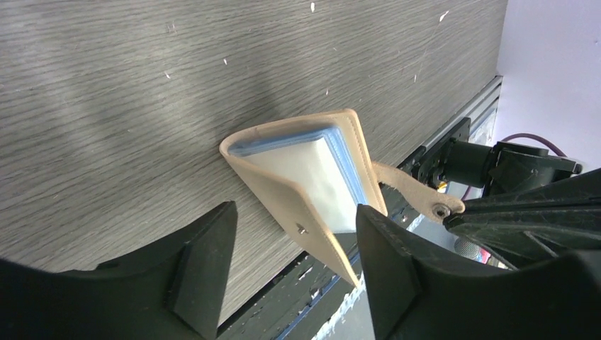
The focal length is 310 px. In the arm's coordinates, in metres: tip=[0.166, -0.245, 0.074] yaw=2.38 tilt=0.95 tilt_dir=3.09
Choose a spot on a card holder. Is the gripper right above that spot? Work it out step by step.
Card holder: at (283, 198)
Where the gripper would land: (221, 179)
Offset right in the image ≈ 0.011 m
Offset up in the image ≈ -0.003 m
Image right, in the arm's axes = (cos(yaw), sin(yaw)) = (cos(2.38), sin(2.38)) = (-0.724, 0.690)
Image up, in the arm's axes = (-sin(yaw), cos(yaw)) = (-0.690, -0.724)
Move = offset right × image right + offset up × image up = 0.011 × (-0.724, 0.690) + (-0.003) × (-0.690, -0.724) = (-0.006, 0.010) m
New position = tip + move = (0.166, -0.245) + (-0.006, 0.010) = (0.160, -0.235) m
Distance to move = √((-0.006)² + 0.010²) = 0.012 m
Lined up (within 0.02 m)? 0.012 < 0.02, so yes
